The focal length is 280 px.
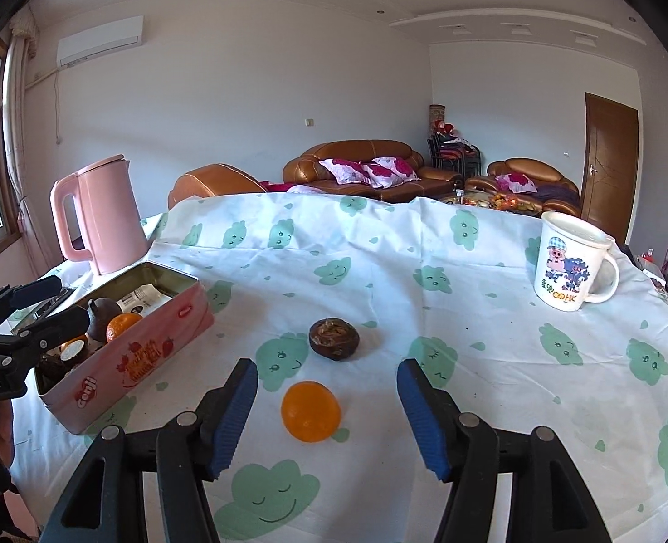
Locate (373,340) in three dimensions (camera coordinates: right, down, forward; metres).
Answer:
(0.034, 0.059, 0.234)

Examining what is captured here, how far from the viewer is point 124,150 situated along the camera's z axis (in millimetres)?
1671

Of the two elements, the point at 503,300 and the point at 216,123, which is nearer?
the point at 503,300

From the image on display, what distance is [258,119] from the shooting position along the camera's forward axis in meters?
2.381

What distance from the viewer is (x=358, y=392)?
0.184 metres

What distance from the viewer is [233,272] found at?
361 mm

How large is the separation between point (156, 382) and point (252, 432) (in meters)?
0.104

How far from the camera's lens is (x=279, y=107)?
8.092ft

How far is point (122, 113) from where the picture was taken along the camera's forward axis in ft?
5.038

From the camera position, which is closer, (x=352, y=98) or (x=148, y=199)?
(x=148, y=199)

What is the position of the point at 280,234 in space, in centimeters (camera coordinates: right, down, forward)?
(-8.4, -6.0, 43.8)

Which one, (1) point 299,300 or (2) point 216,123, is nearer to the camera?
(1) point 299,300

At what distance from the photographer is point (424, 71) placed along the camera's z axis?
3556 millimetres

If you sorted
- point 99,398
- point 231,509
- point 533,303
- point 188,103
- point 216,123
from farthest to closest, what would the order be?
1. point 216,123
2. point 188,103
3. point 533,303
4. point 99,398
5. point 231,509

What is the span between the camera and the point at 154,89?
5.366 ft

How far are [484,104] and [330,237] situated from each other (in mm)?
4420

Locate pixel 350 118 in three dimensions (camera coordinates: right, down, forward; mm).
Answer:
(209, -1883, 3044)

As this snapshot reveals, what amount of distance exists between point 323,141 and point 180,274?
305.7 cm

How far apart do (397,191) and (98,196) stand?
8.312ft

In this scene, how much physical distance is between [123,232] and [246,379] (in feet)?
1.623

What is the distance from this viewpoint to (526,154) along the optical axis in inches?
119.68

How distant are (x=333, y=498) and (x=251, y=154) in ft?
9.193

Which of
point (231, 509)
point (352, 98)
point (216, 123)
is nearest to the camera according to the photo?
point (231, 509)
